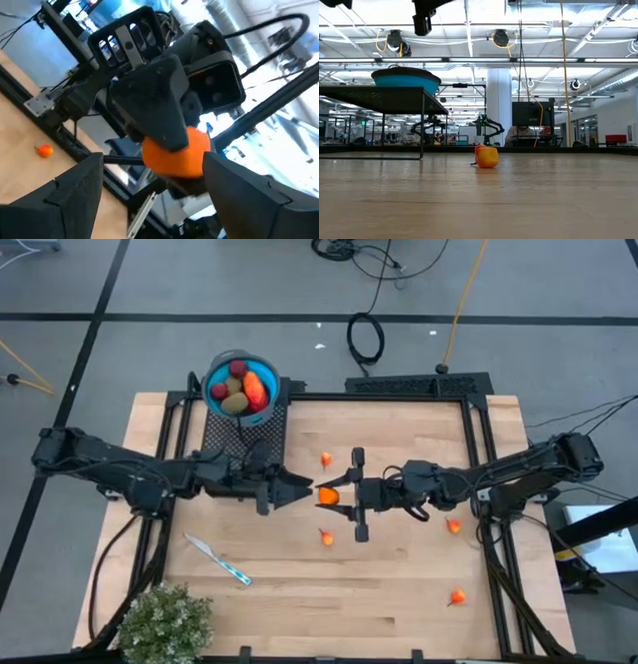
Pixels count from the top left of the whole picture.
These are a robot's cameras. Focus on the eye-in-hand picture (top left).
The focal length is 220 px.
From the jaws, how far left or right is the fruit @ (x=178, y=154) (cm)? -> My estimate is 1.6 centimeters right.
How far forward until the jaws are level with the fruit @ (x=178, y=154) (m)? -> 0.011 meters along the approach axis.
